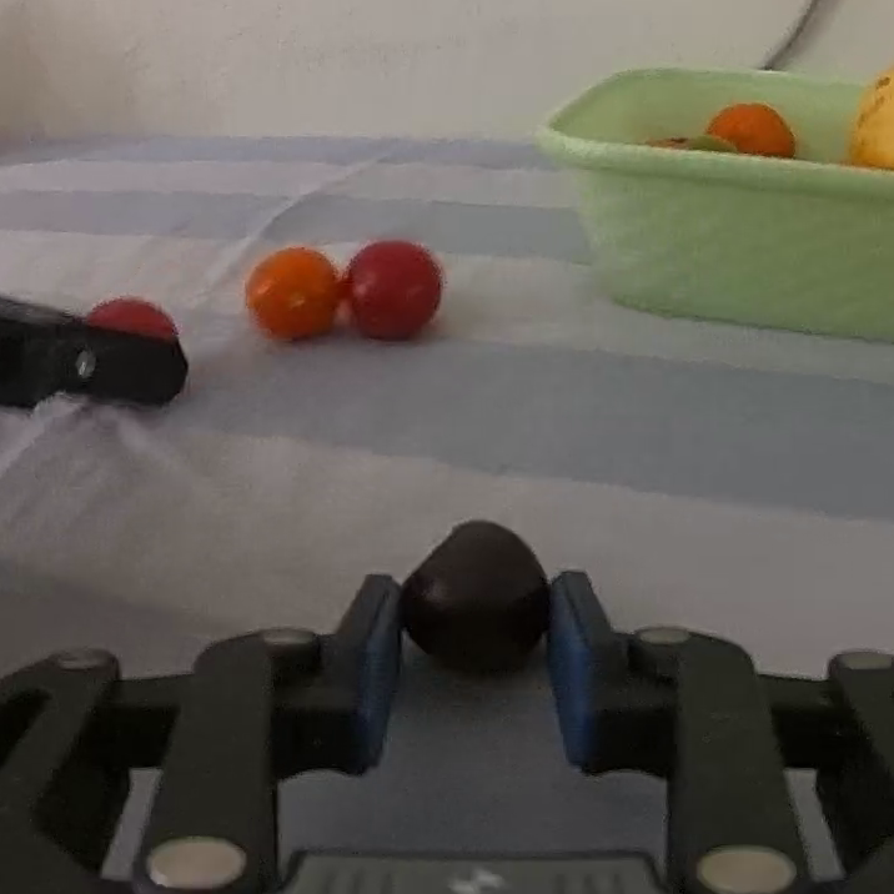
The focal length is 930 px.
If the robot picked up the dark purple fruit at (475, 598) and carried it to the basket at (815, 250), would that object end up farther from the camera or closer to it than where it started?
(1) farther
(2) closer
1
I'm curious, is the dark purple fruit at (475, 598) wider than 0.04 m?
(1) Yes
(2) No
2
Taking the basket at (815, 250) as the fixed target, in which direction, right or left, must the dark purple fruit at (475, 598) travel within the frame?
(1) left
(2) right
2
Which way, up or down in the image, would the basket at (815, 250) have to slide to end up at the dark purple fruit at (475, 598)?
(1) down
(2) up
1
